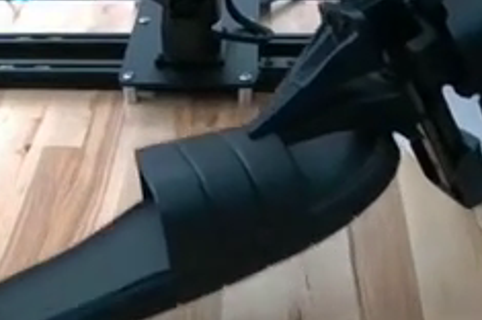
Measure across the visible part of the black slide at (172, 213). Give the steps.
Physical size ≈ 7.7 cm
Opposite edges: (146, 147), (205, 294)
Apparent size = sqrt((205 - 146)^2 + (294 - 147)^2) = 158 px
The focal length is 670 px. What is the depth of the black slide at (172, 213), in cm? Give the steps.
Depth = focal length * physical size / apparent size = 670 * 7.7 / 158 = 32.7 cm
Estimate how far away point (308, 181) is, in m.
0.32
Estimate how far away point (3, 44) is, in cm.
68.2
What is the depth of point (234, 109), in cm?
61.3
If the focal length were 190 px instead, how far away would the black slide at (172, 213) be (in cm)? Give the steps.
Depth = focal length * physical size / apparent size = 190 * 7.7 / 158 = 9.3 cm
